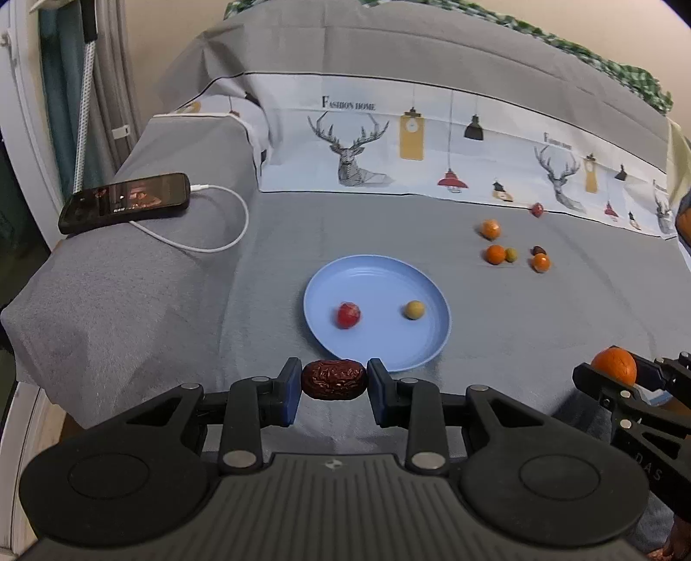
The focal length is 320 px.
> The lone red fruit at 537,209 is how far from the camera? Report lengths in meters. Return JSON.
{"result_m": 0.655}
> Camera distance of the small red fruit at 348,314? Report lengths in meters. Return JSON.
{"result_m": 0.405}
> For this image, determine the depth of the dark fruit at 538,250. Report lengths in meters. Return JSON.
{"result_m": 0.563}
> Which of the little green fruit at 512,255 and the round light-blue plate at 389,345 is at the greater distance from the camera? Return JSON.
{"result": "little green fruit"}
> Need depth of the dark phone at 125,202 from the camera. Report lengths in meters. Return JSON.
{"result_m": 0.294}
